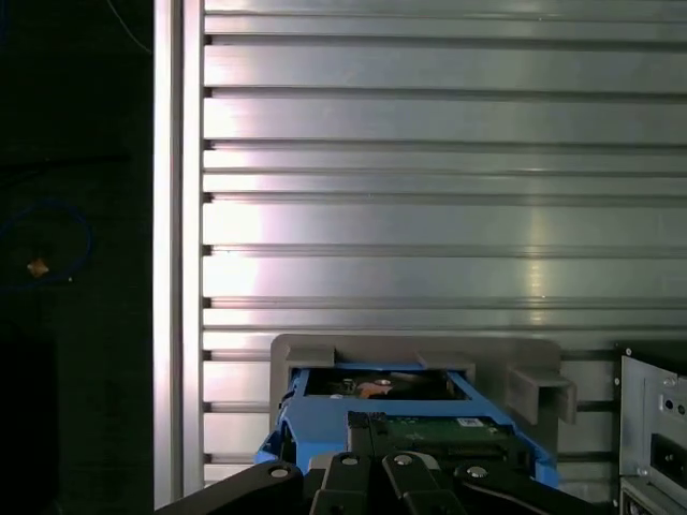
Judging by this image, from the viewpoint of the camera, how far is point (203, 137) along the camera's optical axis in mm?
322

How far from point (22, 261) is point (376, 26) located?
4.031 feet

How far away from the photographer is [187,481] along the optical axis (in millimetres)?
322

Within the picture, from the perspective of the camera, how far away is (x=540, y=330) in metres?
0.325

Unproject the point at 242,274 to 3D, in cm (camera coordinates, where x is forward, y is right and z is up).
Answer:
(32.1, -7.7, -0.9)

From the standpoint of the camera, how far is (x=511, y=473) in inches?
4.28

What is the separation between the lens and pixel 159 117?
319 millimetres

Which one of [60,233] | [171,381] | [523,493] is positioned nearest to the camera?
[523,493]

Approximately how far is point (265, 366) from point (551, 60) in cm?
32.0

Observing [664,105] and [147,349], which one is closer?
[664,105]

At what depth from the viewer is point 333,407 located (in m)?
0.204

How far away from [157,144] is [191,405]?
20.0 centimetres

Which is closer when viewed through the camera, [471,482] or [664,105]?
[471,482]

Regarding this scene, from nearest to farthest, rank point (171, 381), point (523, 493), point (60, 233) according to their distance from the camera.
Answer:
point (523, 493) < point (171, 381) < point (60, 233)

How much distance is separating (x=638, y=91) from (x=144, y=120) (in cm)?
114.3

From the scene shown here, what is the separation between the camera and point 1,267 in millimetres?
1138

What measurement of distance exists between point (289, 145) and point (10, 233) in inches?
46.80

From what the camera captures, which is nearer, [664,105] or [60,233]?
[664,105]

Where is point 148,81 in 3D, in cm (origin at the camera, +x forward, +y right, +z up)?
(113.4, -52.5, 48.9)

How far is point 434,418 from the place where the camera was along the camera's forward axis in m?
0.201

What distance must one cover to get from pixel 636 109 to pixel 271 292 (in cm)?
31.4

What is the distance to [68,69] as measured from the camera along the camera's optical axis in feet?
3.720

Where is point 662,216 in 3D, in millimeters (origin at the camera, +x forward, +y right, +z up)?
(326, 248, 36)
